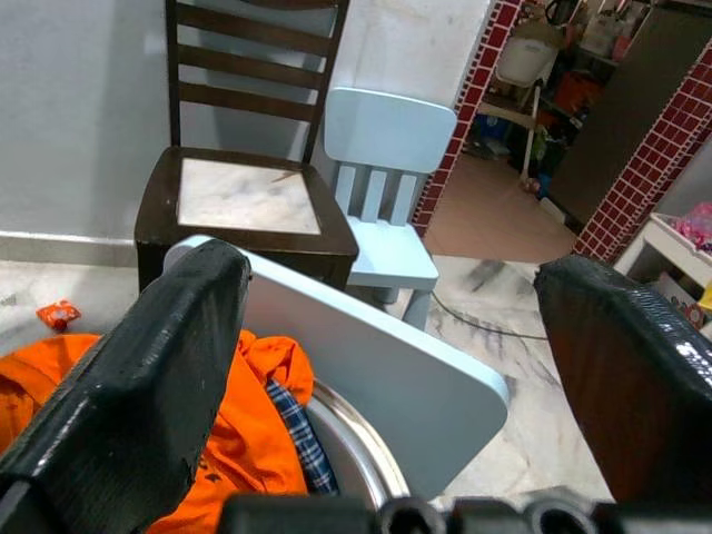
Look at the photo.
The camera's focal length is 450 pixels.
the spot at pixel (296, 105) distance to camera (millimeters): 1083
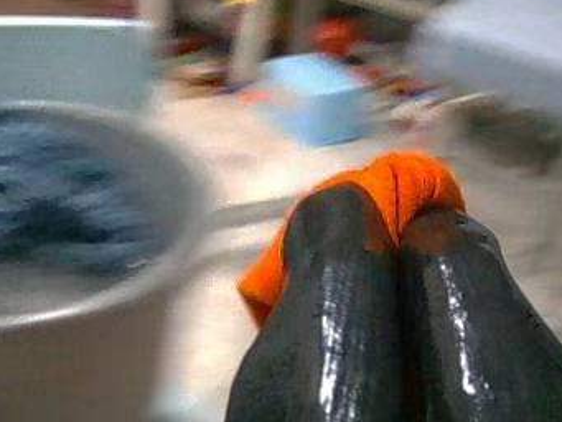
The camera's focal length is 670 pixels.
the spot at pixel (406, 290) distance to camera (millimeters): 76
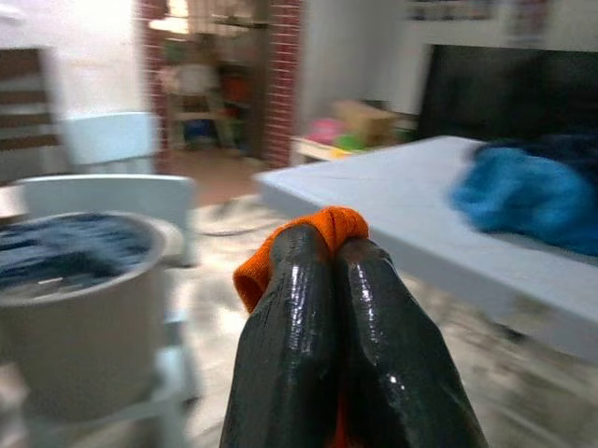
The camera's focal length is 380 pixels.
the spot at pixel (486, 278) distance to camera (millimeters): 381
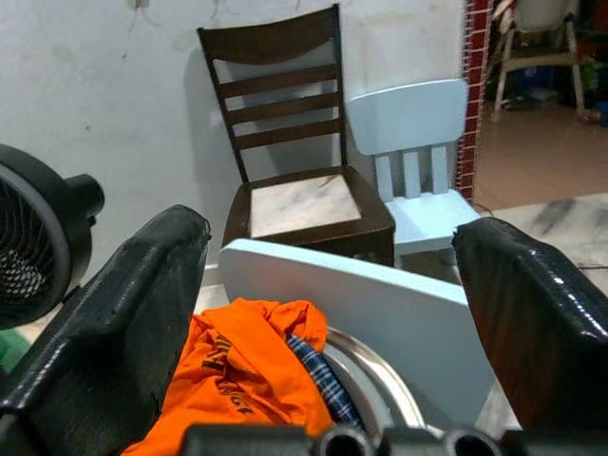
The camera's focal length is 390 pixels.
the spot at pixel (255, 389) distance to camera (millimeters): 389
